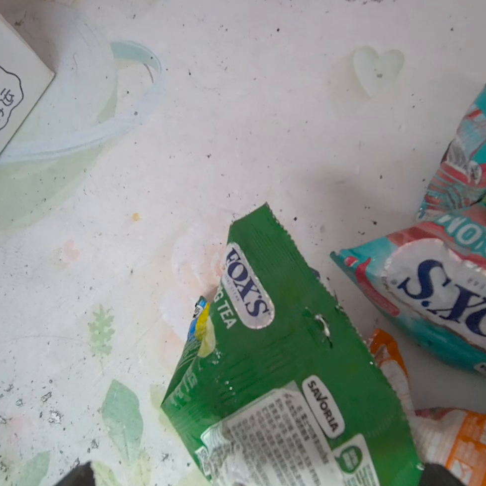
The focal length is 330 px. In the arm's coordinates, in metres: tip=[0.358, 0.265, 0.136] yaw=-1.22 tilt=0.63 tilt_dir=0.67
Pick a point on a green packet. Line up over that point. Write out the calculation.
Green packet: pixel (280, 349)
Where the gripper would land: (270, 452)
Error right in the picture ≈ 0.003 m
Error up in the picture ≈ 0.034 m
Picture right, in the arm's axes = (cos(yaw), sin(yaw)) = (cos(-1.22), sin(-1.22)) = (0.344, -0.939)
Picture up, in the arm's axes = (-sin(yaw), cos(yaw)) = (0.939, 0.344)
Move = error right * picture right + error up * picture up = 0.003 * (0.344, -0.939) + 0.034 * (0.939, 0.344) = (0.033, 0.009) m
New position = tip + move = (0.358, 0.265) + (0.033, 0.009) = (0.391, 0.274) m
Length of the move = sqrt(0.033^2 + 0.009^2) = 0.034 m
Lined up to begin with (within 0.02 m)? 0.034 >= 0.02, so no
